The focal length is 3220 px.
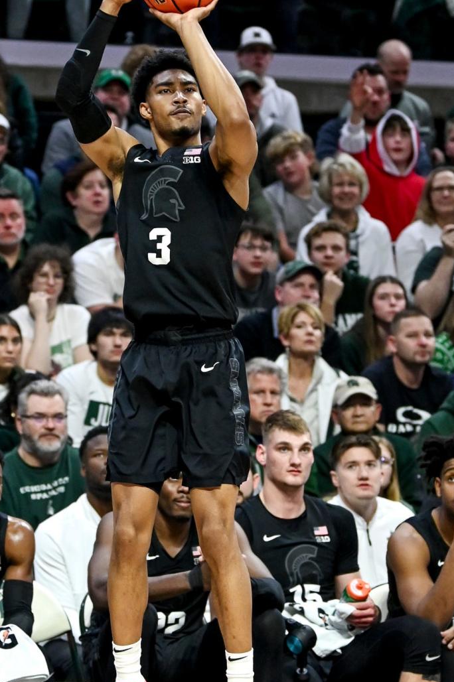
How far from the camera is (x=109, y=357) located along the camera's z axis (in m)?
17.8

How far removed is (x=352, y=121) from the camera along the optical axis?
24081 mm

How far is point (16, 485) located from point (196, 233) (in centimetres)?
605

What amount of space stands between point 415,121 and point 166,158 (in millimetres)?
14698

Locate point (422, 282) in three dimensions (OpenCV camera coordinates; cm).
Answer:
(126, -37, 2070)

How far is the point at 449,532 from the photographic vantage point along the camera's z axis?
13870mm

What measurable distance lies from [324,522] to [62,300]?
5.13m

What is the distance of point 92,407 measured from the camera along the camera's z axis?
1777cm

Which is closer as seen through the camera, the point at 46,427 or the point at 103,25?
the point at 103,25

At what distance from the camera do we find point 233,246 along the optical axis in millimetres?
10667

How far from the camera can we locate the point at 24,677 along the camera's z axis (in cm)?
1254

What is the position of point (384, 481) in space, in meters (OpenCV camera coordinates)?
(0.81, 0.72, 16.52)

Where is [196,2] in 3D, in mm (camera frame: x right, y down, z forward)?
(-96, -1080, 10280)

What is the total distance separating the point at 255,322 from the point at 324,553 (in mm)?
4830

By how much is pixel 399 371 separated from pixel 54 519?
387 cm

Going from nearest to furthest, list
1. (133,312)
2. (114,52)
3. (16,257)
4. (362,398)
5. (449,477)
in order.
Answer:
(133,312) < (449,477) < (362,398) < (16,257) < (114,52)

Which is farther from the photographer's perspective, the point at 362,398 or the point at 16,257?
the point at 16,257

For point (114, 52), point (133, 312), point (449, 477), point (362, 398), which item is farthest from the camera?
point (114, 52)

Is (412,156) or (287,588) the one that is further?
(412,156)

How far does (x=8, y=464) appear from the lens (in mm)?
16301

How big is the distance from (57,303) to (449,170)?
11.6 ft

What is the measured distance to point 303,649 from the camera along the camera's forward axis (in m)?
13.3

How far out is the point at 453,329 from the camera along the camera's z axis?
19.9 metres
